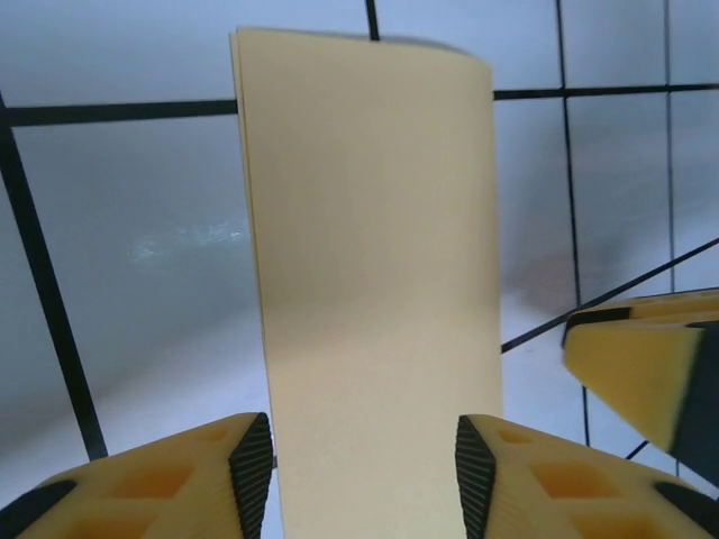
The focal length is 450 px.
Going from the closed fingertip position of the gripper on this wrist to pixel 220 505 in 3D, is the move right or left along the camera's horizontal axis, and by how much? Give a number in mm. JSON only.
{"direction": "left", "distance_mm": 22}

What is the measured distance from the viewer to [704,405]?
11.3 cm

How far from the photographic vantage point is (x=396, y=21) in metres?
0.142

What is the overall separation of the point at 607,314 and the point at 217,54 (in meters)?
0.151

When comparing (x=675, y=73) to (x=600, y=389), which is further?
(x=675, y=73)

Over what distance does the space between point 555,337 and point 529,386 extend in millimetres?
27

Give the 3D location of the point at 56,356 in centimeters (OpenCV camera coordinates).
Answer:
(-6.8, 1.9, 9.9)

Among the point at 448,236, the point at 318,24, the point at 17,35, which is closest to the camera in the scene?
the point at 17,35

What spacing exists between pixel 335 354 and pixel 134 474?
0.248ft

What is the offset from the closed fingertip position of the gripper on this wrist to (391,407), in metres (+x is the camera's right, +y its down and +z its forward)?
(0.010, 0.012, 0.059)

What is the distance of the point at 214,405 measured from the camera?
119 millimetres

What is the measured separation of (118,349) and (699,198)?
0.329m

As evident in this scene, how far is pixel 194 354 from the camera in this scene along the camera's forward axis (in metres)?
0.116

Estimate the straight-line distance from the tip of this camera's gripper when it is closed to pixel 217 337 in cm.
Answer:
4.9

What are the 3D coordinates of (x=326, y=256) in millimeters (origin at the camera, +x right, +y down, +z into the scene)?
(-9, -5, 135)

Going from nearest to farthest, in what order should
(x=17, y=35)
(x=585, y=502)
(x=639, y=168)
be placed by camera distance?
(x=585, y=502) → (x=17, y=35) → (x=639, y=168)

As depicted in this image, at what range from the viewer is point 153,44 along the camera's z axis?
4.12 inches

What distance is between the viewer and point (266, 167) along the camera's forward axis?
12.2 centimetres

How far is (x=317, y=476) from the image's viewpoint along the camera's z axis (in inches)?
5.46

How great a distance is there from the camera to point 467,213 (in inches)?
6.53

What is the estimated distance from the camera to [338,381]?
0.140m

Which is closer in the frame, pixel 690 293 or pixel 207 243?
pixel 207 243

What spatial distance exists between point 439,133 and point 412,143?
1.3 centimetres

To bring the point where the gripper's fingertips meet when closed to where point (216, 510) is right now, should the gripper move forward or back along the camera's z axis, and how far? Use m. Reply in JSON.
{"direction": "back", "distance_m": 0.029}

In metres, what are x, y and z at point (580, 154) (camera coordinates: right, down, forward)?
(0.103, -0.054, 0.203)

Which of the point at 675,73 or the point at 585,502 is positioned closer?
the point at 585,502

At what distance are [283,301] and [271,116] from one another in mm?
52
